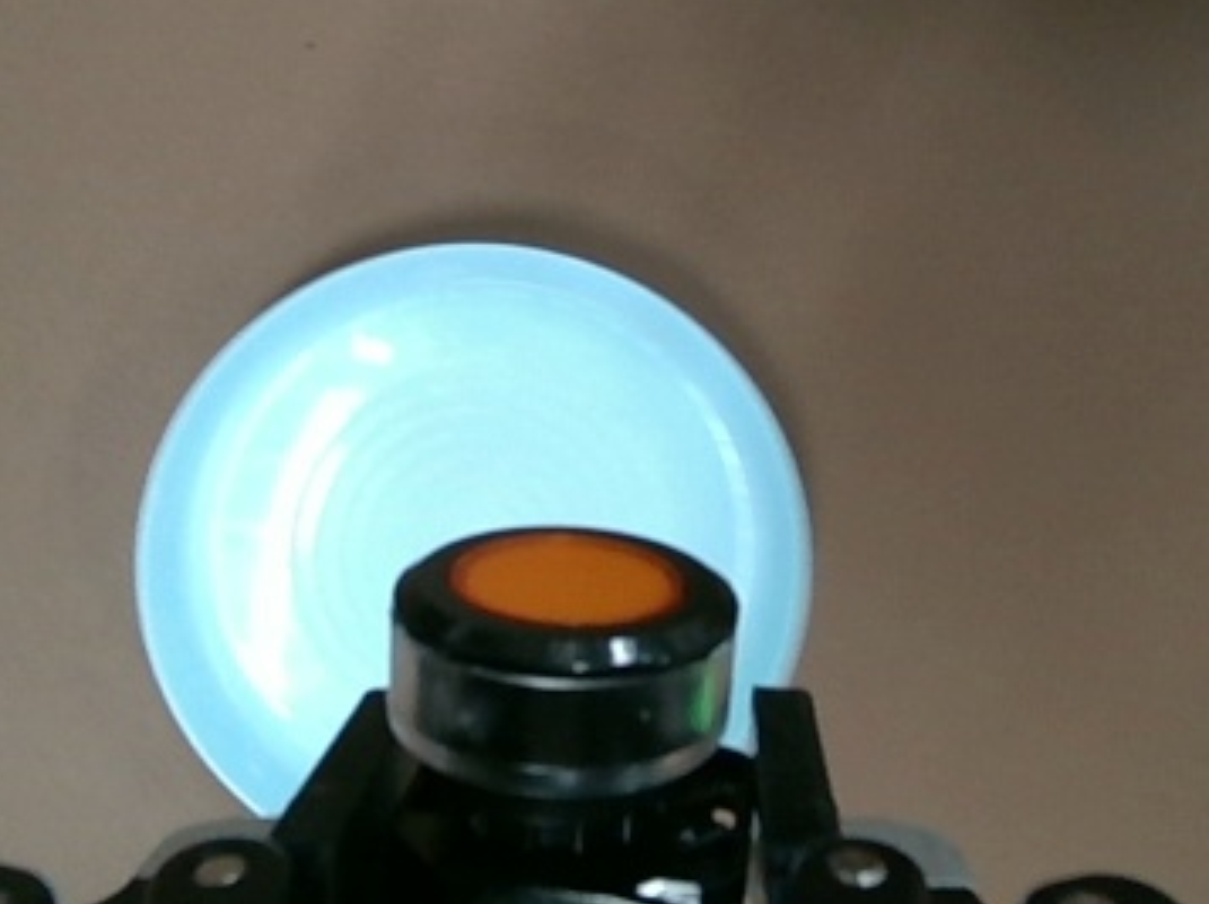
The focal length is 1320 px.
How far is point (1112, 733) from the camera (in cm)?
41.1
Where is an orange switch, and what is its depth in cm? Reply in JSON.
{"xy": [563, 655], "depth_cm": 12.4}
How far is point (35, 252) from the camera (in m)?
0.36
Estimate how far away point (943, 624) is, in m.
0.40
